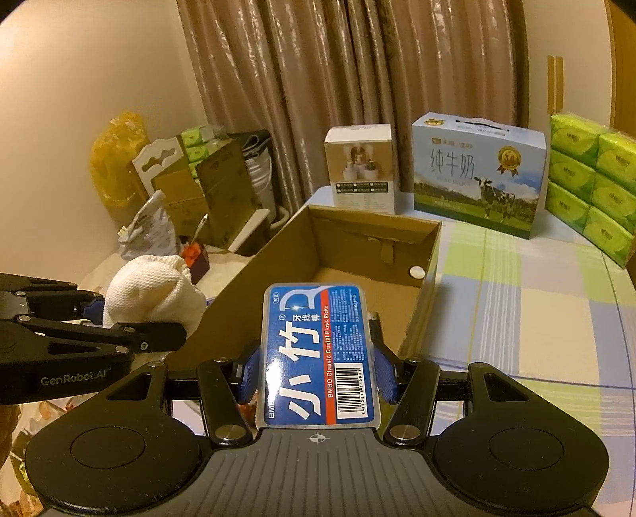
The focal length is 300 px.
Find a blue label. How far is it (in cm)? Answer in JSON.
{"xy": [317, 354], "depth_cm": 12.2}
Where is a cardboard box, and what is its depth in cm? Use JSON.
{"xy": [477, 171], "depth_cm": 49.1}
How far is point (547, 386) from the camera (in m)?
0.29
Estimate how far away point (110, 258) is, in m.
1.36
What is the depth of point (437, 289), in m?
0.46
